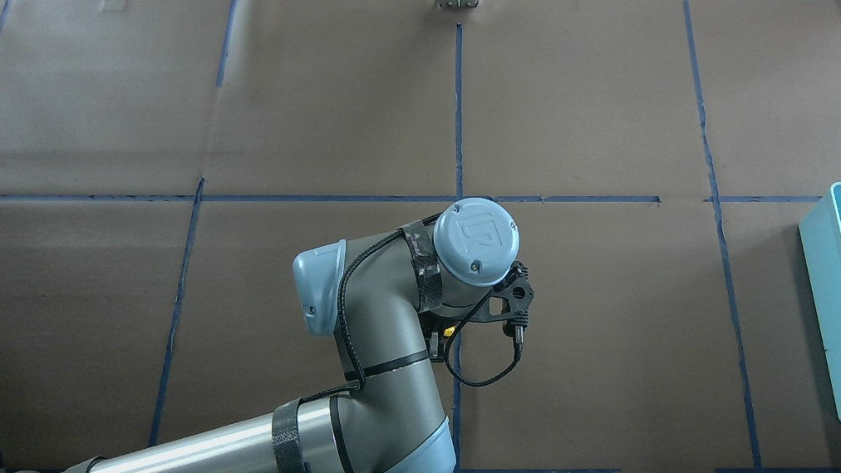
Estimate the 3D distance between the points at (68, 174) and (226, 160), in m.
0.239
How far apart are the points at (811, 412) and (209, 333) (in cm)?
84.0
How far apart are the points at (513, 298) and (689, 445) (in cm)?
33.3
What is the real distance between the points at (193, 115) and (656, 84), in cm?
76.6
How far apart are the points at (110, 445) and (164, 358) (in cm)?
12.5
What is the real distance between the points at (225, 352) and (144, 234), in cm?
23.0
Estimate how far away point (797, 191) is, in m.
0.903
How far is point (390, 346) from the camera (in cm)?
48.0
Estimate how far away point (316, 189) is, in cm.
90.0
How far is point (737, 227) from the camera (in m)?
0.887
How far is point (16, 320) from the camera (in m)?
0.822
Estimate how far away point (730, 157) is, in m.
0.931
